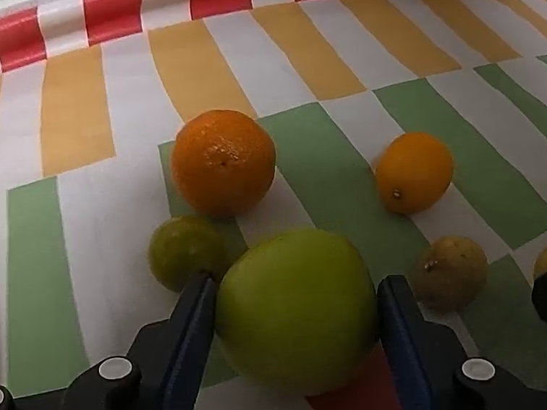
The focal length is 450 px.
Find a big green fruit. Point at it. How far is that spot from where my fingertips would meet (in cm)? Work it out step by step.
Where the fingertips would meet: at (295, 288), depth ≈ 13.1 cm
Big green fruit: at (294, 302), depth ≈ 10.7 cm
Ahead = object depth - fingertip depth = 10.7 - 13.1 = -2.4 cm
Right of the fingertips ≈ 0.0 cm
Down from the fingertips ≈ -0.3 cm
Total distance = sqrt(ahead^2 + right^2 + down^2) = sqrt((-2.4)^2 + 0.0^2 + (-0.3)^2) = 2.4 cm
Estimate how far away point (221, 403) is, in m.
0.13
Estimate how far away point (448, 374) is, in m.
0.08
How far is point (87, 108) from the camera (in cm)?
22.1
